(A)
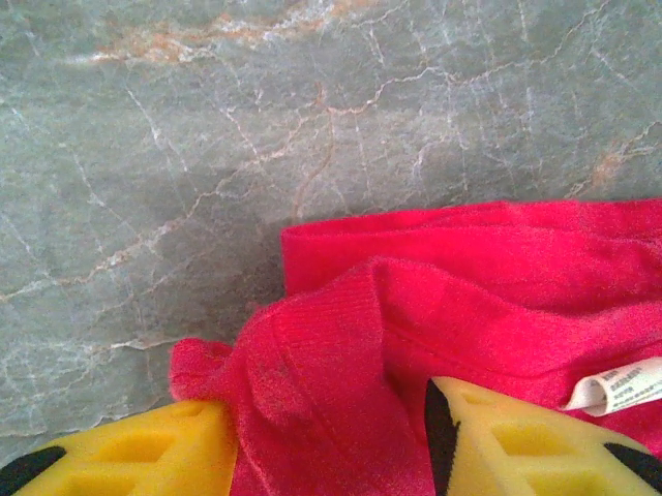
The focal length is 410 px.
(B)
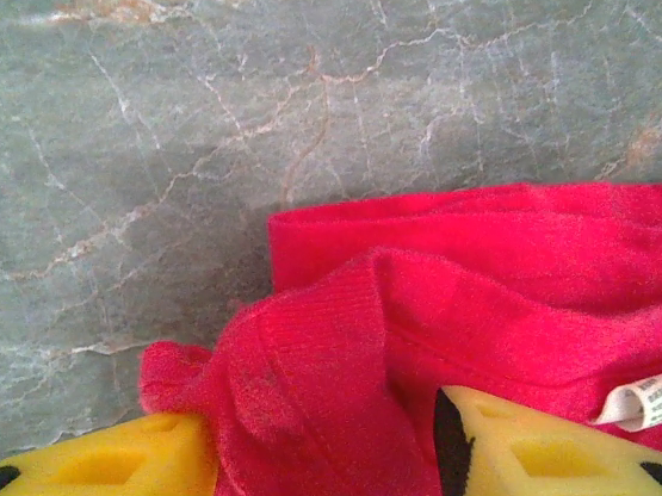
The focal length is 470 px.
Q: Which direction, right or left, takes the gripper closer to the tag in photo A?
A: right
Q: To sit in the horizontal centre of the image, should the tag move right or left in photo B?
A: left
